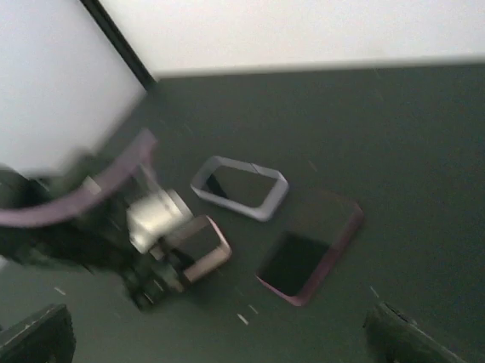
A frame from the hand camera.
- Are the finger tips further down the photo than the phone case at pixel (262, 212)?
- Yes.
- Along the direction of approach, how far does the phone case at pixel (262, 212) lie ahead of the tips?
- 35.5cm forward.
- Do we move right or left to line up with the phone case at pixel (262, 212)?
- The answer is right.
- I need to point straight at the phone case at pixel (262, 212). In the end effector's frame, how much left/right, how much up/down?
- Move 6.7cm right and 14.7cm down.
